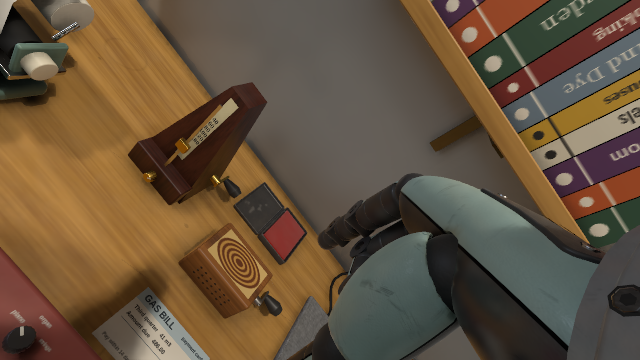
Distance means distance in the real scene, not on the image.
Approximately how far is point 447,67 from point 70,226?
468 millimetres

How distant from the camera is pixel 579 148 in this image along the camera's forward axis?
0.321 meters

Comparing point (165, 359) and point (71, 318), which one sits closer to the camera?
point (71, 318)

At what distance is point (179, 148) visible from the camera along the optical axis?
0.440 m

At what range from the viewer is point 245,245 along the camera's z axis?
0.485 meters

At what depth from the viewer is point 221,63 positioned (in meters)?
0.665

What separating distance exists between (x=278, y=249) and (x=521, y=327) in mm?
567

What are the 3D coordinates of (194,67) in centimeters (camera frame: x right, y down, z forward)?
(-27.5, -24.7, 69.3)

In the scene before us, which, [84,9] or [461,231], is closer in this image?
[461,231]

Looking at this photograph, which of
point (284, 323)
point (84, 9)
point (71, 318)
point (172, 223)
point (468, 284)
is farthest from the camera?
point (284, 323)

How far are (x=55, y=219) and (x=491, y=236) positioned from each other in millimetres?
467

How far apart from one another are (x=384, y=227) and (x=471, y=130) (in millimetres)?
260

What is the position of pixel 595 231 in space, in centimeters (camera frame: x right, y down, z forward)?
(30.0, 5.6, 34.4)

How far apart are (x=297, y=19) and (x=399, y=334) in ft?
1.973

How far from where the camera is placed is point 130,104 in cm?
52.9

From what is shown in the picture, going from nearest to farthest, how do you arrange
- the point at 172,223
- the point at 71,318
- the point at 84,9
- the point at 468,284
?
1. the point at 468,284
2. the point at 71,318
3. the point at 84,9
4. the point at 172,223

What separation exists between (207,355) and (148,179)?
0.260m

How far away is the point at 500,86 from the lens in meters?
0.325

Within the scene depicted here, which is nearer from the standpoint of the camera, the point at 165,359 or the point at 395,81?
the point at 165,359

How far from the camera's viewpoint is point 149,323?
0.393 metres

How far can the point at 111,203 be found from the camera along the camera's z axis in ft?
1.409

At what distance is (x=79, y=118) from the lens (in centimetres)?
45.4

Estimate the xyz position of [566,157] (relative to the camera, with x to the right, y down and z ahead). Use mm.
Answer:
(256, -23, 328)
